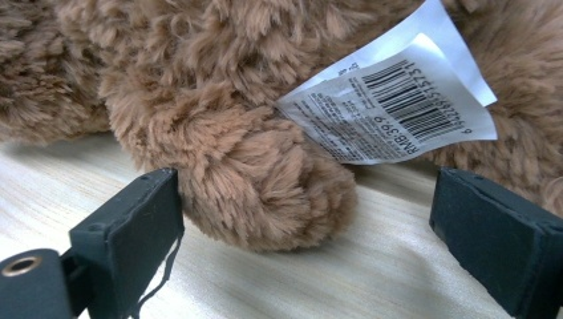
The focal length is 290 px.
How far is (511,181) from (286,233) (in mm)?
72

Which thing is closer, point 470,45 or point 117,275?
point 117,275

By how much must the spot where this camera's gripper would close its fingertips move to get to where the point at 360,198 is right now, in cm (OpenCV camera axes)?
(2.4, 1.0, 0.7)

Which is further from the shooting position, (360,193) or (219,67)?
(360,193)

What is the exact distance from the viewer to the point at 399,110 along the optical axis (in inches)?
2.88

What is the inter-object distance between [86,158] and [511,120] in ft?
0.599

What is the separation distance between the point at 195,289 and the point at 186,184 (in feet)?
0.143

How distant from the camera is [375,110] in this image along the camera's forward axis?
76mm

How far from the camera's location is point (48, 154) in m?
0.154

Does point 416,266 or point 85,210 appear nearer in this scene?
point 416,266

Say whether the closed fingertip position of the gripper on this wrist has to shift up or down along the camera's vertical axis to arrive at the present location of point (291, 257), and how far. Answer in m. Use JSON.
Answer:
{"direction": "down", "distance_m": 0.030}

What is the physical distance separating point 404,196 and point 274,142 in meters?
0.063

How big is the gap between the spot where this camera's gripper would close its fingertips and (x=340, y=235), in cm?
2.7

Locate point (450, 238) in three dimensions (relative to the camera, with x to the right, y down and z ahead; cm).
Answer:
(4.7, 2.2, 7.9)

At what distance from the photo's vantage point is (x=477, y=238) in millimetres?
69

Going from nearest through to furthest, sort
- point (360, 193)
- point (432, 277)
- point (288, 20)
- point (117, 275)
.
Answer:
point (117, 275)
point (288, 20)
point (432, 277)
point (360, 193)

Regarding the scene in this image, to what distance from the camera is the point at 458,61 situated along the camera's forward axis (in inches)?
2.57

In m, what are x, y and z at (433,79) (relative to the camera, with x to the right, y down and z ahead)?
(0.033, -0.018, 0.063)

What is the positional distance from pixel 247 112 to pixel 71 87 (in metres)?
0.081

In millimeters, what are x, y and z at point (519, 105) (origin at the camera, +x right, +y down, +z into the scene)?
(70, -16, 84)

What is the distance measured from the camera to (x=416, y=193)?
0.119 meters

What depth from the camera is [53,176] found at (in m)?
0.145

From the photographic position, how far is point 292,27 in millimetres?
79

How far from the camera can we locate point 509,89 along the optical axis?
0.085 m

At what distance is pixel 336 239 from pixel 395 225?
23 millimetres

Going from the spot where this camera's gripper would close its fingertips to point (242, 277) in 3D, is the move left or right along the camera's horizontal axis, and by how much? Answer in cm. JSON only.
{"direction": "left", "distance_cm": 2.3}

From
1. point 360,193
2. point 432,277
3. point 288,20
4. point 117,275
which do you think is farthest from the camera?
point 360,193
